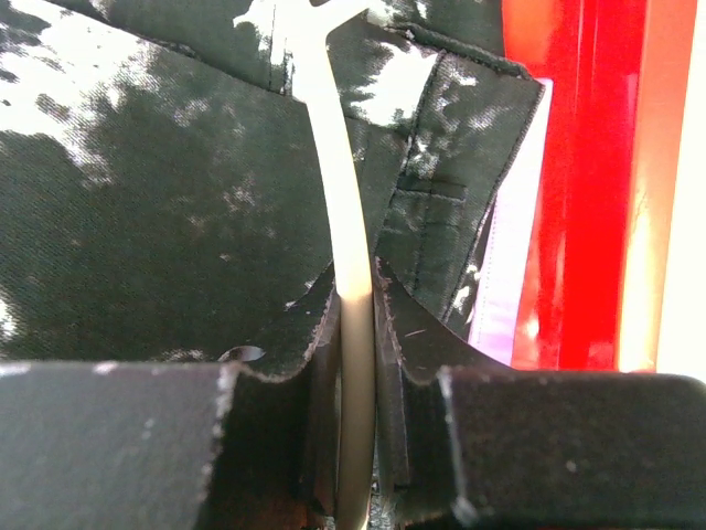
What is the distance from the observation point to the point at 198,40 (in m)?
0.170

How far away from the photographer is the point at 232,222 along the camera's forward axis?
165 millimetres

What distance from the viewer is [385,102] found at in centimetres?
17.1

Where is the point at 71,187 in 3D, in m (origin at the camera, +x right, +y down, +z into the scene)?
(-0.096, -0.016, 0.157)

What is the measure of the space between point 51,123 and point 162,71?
0.043 m

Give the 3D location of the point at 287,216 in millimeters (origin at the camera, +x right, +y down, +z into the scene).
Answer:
(-21, -7, 167)

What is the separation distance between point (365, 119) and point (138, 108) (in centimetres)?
8.4

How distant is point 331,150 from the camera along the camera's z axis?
0.127 metres

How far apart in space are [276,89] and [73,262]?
96mm

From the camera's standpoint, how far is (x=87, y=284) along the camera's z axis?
0.152m

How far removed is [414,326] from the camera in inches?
3.52

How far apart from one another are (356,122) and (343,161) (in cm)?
4.7

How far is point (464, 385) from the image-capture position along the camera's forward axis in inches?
1.36

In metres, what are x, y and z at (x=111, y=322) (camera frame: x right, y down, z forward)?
(-0.079, 0.031, 0.149)

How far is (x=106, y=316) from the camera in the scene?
150mm

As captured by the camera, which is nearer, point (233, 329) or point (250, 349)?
point (250, 349)

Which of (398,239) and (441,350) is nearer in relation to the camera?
(441,350)

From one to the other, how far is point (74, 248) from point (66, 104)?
0.052 m

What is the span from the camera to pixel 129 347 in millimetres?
146

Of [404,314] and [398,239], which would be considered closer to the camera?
[404,314]

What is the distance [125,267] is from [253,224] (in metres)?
0.047
